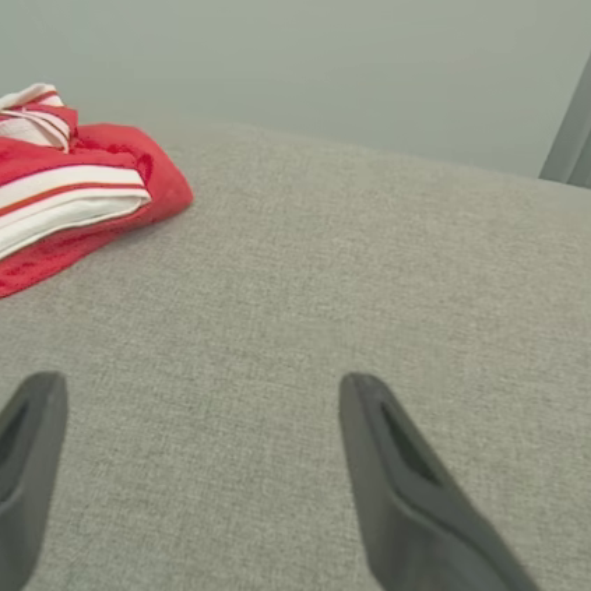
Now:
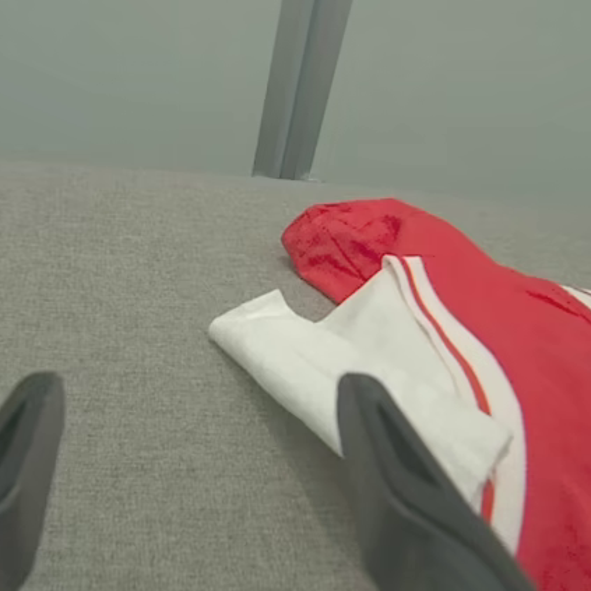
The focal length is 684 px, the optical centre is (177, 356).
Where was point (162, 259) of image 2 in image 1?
[500, 235]
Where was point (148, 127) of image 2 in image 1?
[438, 132]
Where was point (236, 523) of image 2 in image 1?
[588, 446]
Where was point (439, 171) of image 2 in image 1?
out of view
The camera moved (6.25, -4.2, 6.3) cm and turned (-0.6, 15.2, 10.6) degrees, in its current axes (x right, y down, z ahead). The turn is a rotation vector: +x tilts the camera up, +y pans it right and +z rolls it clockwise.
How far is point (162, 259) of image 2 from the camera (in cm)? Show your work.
Match in image 1: (500, 235)
Lens distortion: small
Corrected for the turn = (500, 235) rotated by (0.6, -15.2, -10.6) degrees = (275, 200)
Parallax in x = 275 - 162 = 113 px
Pixels from centre = 275 - 177 = 98 px
Depth = (focal length * move right - pixels from centre * move ahead) / parallax = (684 * 6.25 - 98 * 6.3) / 113 = (4275 - 617.4) / 113 = 3657.6 / 113 = 32.4 cm
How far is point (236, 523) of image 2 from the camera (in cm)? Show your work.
Match in image 1: (588, 446)
Lens distortion: small
Corrected for the turn = (588, 446) rotated by (0.6, -15.2, -10.6) degrees = (379, 376)
Parallax in y = 376 - 523 = -147 px
Pixels from centre = 376 - 356 = 20 px
Depth = (focal length * move down - pixels from centre * move ahead) / parallax = (684 * (-4.2) - 20 * 6.3) / (-147) = (-2872.8 - 126) / (-147) = -2998.8 / (-147) = 20.4 cm
